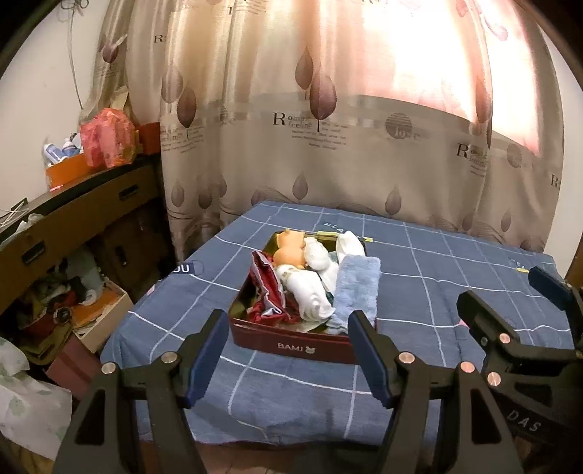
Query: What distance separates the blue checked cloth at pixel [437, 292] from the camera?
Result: 34.2 centimetres
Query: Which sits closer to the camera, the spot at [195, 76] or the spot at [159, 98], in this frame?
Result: the spot at [195, 76]
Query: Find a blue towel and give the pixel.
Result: [355, 288]
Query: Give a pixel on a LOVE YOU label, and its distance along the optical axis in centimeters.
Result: LOVE YOU label not found
